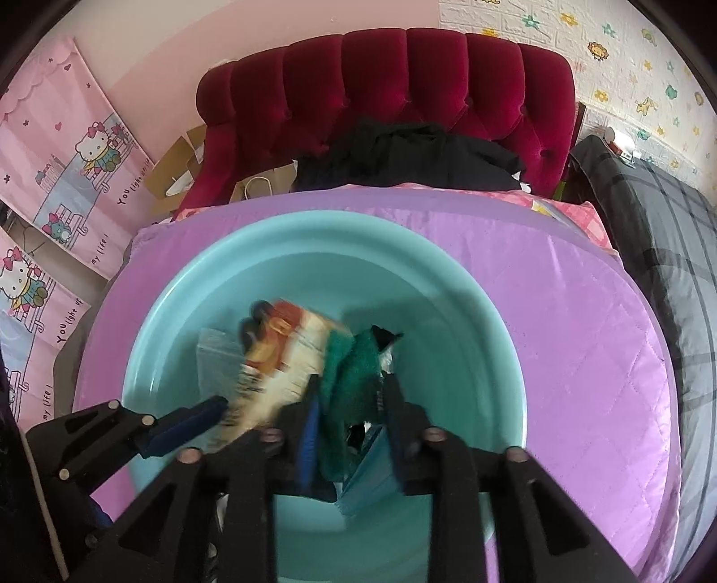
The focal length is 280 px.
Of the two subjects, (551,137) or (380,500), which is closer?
(380,500)

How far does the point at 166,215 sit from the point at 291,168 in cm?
89.0

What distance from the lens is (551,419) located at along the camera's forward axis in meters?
0.173

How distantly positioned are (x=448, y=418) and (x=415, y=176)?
0.539 metres

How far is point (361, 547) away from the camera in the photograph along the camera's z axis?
0.432 feet

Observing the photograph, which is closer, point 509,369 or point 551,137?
point 509,369

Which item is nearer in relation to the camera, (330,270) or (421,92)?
(330,270)

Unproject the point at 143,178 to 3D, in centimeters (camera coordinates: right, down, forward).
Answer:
(-103.0, -65.1, 94.1)

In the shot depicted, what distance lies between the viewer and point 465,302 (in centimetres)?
14.3

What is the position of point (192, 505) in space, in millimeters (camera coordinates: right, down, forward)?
(-43, 51, 50)

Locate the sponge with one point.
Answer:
[349,380]

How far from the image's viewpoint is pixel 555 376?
7.30 inches

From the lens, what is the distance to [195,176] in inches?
29.94

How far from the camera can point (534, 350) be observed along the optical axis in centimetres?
20.0

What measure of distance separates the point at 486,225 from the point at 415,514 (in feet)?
0.893

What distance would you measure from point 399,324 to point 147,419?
175 mm

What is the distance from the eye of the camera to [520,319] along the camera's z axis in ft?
0.703

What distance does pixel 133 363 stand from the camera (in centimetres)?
16.2
